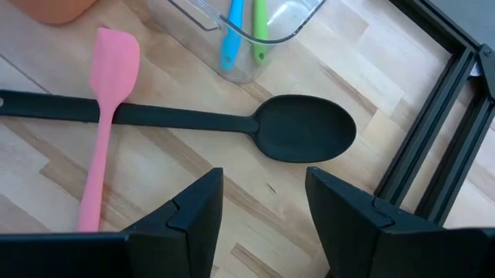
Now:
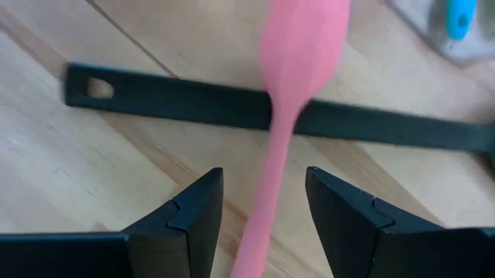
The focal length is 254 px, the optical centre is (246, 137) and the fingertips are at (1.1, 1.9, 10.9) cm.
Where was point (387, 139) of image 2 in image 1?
[182, 126]
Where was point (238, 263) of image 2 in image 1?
[83, 204]
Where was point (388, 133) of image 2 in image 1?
[183, 122]
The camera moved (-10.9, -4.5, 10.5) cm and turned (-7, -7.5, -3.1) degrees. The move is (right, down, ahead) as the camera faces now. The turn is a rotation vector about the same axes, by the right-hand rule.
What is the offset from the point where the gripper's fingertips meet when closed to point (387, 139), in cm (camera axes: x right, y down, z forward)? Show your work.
Match in image 1: (182, 126)
Lens distortion: small
Corrected for the turn = (182, 126) rotated by (7, 7.5, 3.1) degrees = (217, 93)
Parallax in x = 217 - 387 = -170 px
Pixels from centre = 217 - 246 = -29 px
Depth = (focal length · move right - pixels from centre · move ahead) / parallax = (254 · (-10.9) - (-29) · 10.5) / (-170) = (-2768.6 - (-304.5)) / (-170) = -2464.1 / (-170) = 14.5 cm
Right of the camera = (x - centre x) · depth / focal length = (387 - 246) · 14.5 / 254 = 8.0 cm
Down from the camera = (y - centre y) · depth / focal length = (139 - 137) · 14.5 / 254 = 0.1 cm
From the fingertips = (right, down, depth) - fingertips = (8.0, 0.1, 14.5) - (1.1, 1.9, 10.9) = (6.9, -1.8, 3.6) cm
Would closing now pinch that exact spot? no
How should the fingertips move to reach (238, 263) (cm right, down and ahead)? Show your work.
Match in image 1: (83, 204)
Lens distortion: small
Corrected for the turn = (83, 204) rotated by (7, 7.5, 3.1) degrees = (127, 161)
Parallax in x = 127 - 238 = -111 px
Pixels from centre = 127 - 246 = -119 px
Depth = (focal length · move right - pixels from centre · move ahead) / parallax = (254 · (-10.9) - (-119) · 10.5) / (-111) = (-2768.6 - (-1249.5)) / (-111) = -1519.1 / (-111) = 13.7 cm
Right of the camera = (x - centre x) · depth / focal length = (238 - 246) · 13.7 / 254 = -0.4 cm
Down from the camera = (y - centre y) · depth / focal length = (263 - 137) · 13.7 / 254 = 6.8 cm
From the fingertips = (right, down, depth) - fingertips = (-0.4, 6.8, 13.7) - (1.1, 1.9, 10.9) = (-1.5, 4.9, 2.8) cm
Would closing now pinch that exact spot? no
